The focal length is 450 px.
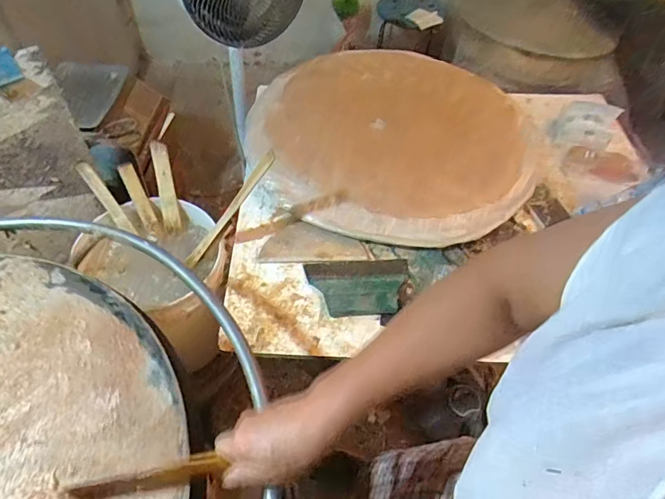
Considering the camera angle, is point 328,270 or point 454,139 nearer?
point 328,270

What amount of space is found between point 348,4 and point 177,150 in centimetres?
103.5

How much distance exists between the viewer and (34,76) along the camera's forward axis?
0.82 meters

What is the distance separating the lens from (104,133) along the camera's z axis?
1.20 metres

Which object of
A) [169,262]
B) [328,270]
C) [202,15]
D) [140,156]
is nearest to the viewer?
[169,262]

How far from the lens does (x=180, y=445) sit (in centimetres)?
47.4

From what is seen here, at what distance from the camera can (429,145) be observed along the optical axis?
1.03m

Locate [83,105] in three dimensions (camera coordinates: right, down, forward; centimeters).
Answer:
(-72.3, -41.8, 127.7)

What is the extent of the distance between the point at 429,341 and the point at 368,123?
2.539 ft

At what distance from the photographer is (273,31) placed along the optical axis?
1067 millimetres

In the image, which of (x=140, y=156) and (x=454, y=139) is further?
(x=140, y=156)

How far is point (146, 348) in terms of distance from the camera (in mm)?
547

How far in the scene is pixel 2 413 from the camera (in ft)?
1.59

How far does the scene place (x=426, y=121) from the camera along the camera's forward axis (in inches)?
43.21

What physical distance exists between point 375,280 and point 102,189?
56.6 centimetres

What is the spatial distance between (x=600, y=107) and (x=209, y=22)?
0.95m

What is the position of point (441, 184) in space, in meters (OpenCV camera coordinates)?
(0.239, -0.143, 1.015)

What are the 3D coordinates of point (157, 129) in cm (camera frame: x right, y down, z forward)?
(-56.9, -39.0, 144.5)

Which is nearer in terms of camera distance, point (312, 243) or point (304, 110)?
point (312, 243)

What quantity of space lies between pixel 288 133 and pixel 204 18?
31.4 centimetres

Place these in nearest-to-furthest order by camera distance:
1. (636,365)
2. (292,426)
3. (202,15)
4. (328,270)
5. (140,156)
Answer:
(636,365) → (292,426) → (328,270) → (202,15) → (140,156)

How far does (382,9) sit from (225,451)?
1.92 meters

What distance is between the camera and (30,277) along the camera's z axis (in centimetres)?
59.5
